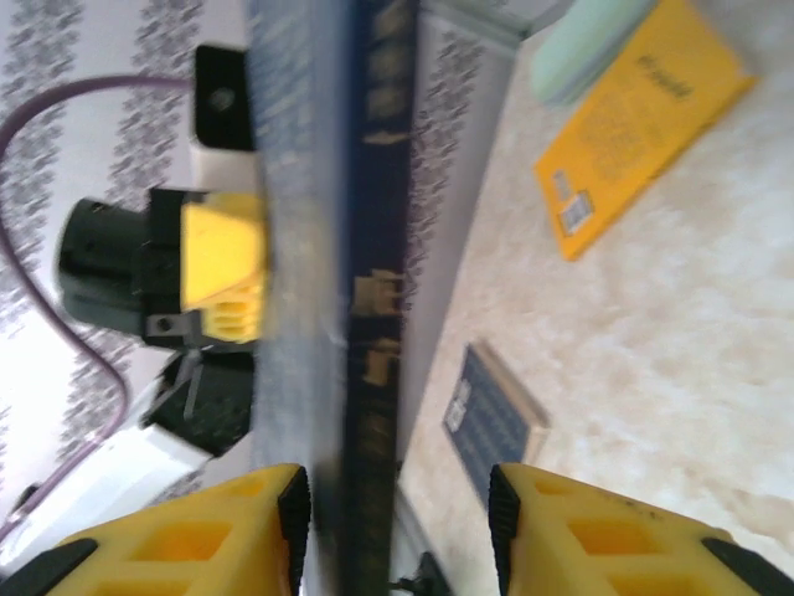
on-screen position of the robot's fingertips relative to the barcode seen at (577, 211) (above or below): Below.
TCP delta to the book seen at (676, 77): 0.228 metres to the right, then 0.067 metres up, then 0.363 metres forward.
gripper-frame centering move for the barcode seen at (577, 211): 0.181 metres to the right, then 0.056 metres down.
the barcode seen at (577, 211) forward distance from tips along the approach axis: 0.407 metres.
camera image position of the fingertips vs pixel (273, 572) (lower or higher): Higher.
